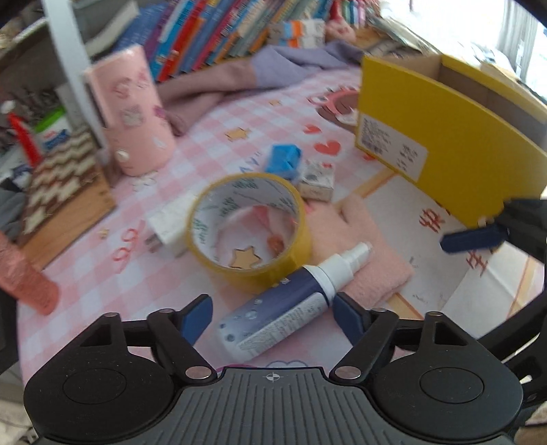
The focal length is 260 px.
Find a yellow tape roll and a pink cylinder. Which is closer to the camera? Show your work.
Yellow tape roll: at (236, 192), depth ≈ 20.7 cm
Pink cylinder: at (137, 131), depth ≈ 25.6 cm
Compare the depths: 20.7 < 25.6
Closer: yellow tape roll
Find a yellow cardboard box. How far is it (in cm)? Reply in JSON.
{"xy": [466, 135], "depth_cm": 16.5}
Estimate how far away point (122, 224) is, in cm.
25.3
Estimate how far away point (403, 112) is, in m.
0.211
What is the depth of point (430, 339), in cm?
6.8
